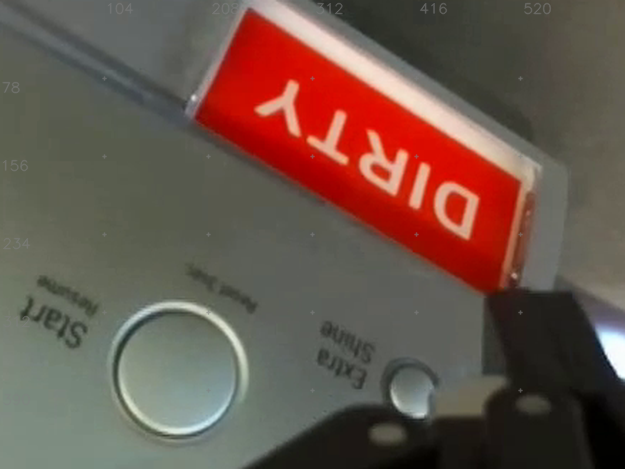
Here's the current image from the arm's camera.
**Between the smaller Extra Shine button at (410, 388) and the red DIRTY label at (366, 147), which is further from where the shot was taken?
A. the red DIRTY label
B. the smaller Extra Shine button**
A

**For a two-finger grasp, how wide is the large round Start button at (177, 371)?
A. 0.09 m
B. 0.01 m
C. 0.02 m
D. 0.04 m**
C

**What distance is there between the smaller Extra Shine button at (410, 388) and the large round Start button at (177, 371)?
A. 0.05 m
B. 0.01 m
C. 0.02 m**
A

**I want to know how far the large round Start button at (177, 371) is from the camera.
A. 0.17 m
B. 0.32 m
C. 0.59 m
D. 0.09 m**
A

